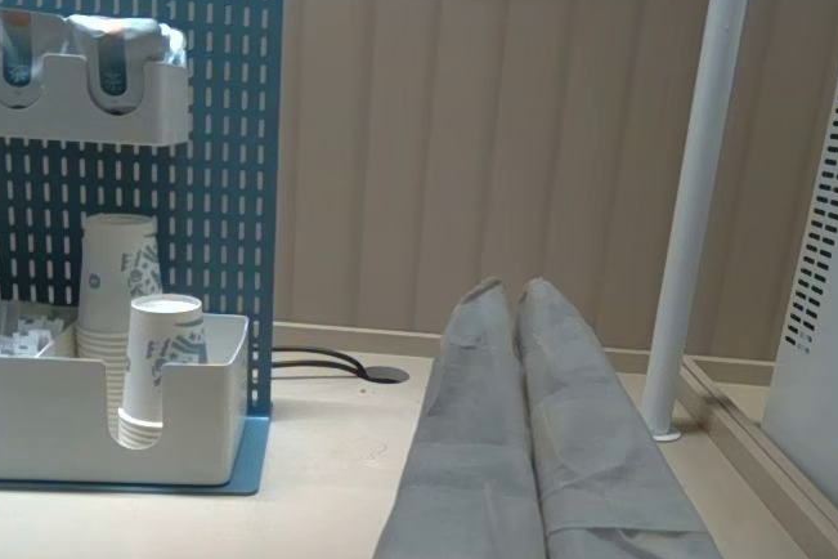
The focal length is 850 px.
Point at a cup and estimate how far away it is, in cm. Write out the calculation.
Pixel: (167, 321)
Opposite edges: (128, 355), (205, 362)
Span in pixels = √((205 − 128)² + (362 − 355)²) = 77 px
Actual span ≈ 5.5 cm
Depth = focal length × actual span / span in pixels = 850 × 5.5 / 77 = 60.7 cm
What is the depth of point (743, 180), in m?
0.99
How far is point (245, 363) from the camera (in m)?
0.70
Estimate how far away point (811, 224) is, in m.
0.76
